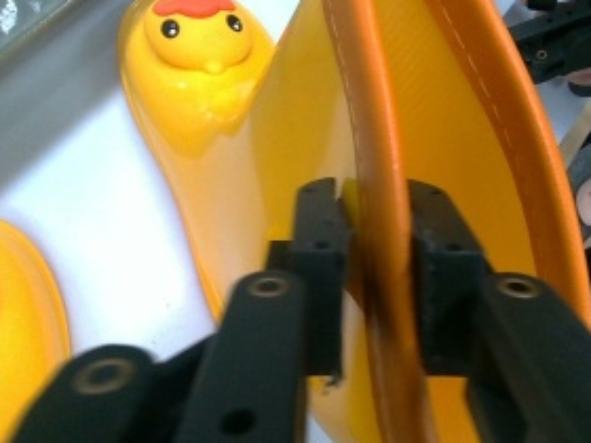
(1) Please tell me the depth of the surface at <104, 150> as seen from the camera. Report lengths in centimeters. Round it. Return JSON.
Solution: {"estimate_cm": 24}
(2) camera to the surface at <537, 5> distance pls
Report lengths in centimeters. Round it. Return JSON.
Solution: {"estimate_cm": 27}
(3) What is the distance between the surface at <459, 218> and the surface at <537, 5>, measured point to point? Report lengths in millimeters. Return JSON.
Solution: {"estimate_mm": 252}
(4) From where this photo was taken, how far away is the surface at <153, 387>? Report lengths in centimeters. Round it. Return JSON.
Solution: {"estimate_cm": 6}
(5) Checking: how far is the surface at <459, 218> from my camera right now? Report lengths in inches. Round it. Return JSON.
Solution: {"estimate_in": 3}
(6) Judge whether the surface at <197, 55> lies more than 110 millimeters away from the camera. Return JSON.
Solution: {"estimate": true}
